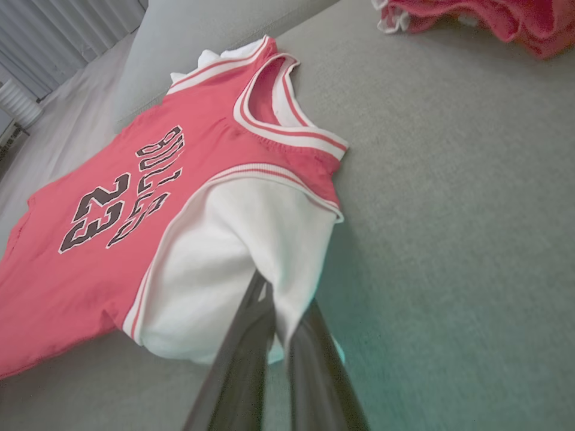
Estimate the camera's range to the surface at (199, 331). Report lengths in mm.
127
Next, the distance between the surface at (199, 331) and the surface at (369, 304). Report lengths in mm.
89
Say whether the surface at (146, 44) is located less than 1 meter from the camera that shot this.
yep
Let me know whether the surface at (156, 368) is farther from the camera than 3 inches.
yep
